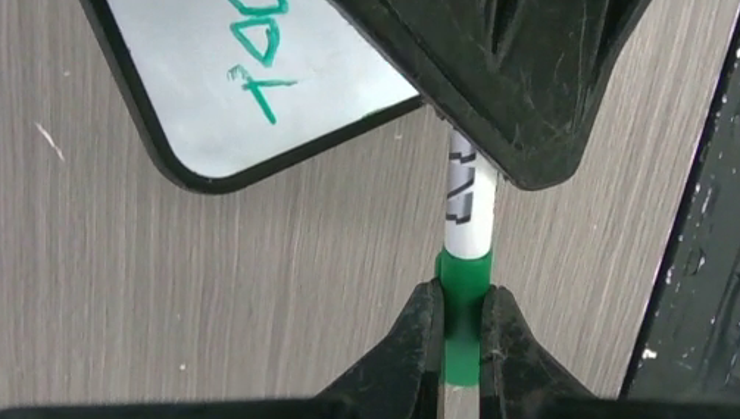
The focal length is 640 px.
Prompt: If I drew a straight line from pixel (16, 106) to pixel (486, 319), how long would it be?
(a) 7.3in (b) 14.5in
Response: b

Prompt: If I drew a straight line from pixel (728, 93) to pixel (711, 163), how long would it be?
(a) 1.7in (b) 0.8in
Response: a

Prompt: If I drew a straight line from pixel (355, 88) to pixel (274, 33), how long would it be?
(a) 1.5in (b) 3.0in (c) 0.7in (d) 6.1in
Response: a

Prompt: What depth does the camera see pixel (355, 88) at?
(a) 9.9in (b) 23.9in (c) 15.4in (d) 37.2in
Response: a

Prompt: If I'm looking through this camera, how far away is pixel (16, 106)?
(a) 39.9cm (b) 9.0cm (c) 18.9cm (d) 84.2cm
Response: a

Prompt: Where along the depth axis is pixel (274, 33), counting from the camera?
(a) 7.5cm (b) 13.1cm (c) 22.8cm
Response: c

